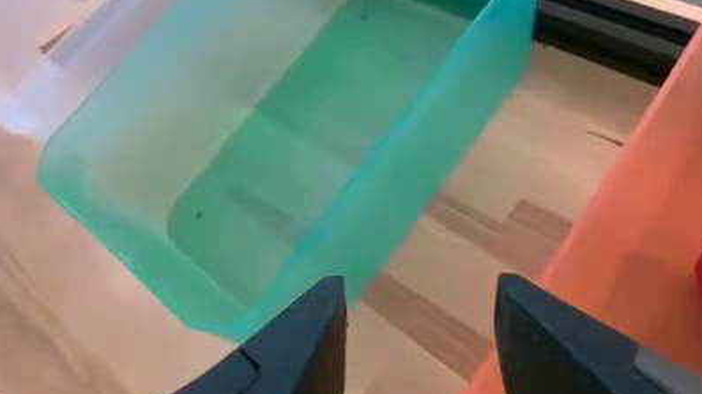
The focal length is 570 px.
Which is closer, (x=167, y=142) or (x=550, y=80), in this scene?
(x=550, y=80)

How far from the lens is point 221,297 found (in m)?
0.253

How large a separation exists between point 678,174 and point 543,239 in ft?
0.178

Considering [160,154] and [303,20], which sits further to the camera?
[303,20]

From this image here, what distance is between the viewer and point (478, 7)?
0.866 feet

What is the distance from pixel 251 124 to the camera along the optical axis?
0.293 m

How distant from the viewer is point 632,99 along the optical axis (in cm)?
23.1

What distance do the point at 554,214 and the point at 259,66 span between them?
16.5cm

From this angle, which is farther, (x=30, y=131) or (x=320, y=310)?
(x=30, y=131)

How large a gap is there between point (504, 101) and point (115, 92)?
16.5cm

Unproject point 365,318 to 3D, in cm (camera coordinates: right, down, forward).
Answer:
(0.6, 4.8, 22.8)

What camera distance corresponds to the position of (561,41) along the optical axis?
0.814ft

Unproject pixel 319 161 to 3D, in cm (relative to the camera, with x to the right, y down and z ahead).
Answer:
(-1.4, -1.6, 26.8)

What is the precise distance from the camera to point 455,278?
8.81 inches

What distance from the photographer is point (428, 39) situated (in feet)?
0.919

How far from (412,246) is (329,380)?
0.509 feet

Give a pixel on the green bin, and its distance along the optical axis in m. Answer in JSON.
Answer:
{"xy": [310, 147], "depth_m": 0.273}

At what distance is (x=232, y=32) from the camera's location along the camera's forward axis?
0.920 feet
